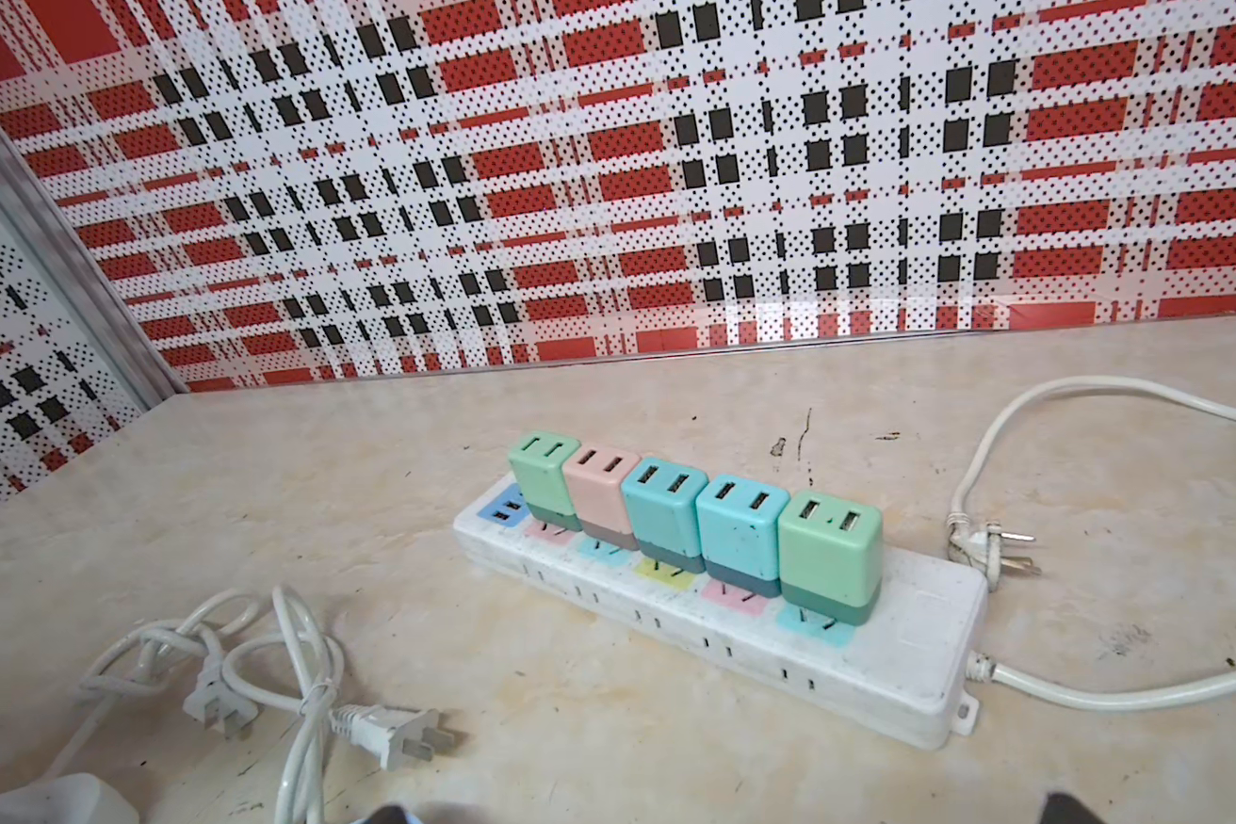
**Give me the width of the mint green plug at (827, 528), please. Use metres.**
0.043

